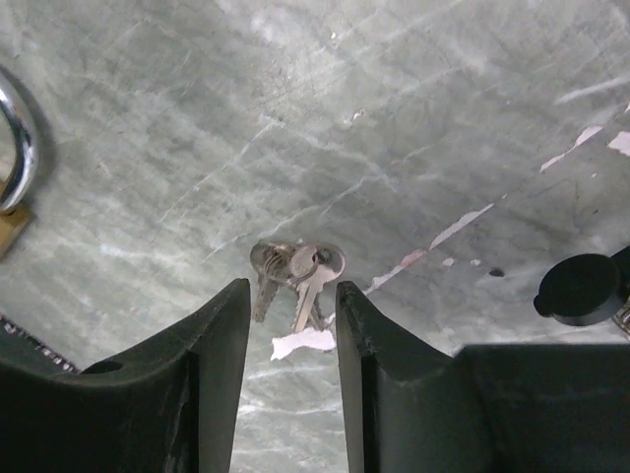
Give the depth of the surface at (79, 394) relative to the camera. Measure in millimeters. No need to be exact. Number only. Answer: 43
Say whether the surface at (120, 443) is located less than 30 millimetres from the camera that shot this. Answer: No
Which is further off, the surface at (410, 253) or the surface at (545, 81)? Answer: surface at (410, 253)
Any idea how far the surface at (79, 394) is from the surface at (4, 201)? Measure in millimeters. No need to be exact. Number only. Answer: 156
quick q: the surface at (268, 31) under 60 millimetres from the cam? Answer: No
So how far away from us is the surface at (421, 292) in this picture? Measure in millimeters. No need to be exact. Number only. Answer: 156
